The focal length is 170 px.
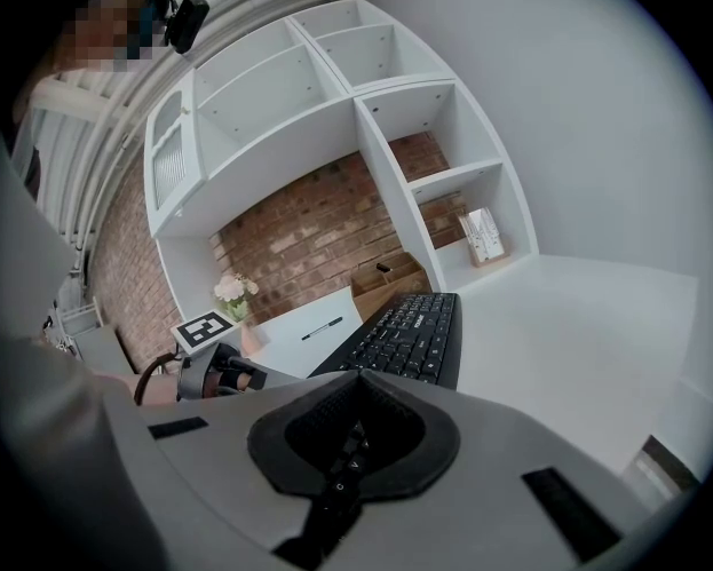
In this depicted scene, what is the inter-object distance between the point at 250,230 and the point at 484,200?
2.819ft

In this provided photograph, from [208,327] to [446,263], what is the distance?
612 mm

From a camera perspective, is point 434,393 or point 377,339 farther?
point 377,339

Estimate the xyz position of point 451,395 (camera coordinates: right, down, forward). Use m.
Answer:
(0.046, 0.054, 0.069)

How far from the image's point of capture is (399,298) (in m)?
0.374

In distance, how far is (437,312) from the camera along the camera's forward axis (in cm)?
28.3

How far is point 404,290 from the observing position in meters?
0.410

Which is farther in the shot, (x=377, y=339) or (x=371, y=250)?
(x=371, y=250)

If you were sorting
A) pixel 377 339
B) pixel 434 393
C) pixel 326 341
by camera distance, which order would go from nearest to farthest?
pixel 434 393 → pixel 377 339 → pixel 326 341

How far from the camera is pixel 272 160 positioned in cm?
39.0

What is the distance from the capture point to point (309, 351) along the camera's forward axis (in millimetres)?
424

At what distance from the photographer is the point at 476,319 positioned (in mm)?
256

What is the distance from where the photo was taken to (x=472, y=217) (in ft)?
1.301

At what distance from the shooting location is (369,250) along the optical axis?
2.097 ft

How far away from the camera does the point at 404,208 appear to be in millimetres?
355

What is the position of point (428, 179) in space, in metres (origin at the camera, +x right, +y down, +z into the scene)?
(0.144, -0.214, 0.300)

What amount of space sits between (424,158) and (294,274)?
2.241 feet

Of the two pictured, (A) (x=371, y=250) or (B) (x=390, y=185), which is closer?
(B) (x=390, y=185)

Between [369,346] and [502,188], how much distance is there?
48.2cm

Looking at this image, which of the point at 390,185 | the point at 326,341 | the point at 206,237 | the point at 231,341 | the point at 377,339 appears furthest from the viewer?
the point at 206,237

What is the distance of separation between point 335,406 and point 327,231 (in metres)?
0.623

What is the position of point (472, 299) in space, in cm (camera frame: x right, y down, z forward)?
(23.4, 2.8, 31.1)

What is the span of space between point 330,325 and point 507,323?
0.450 m
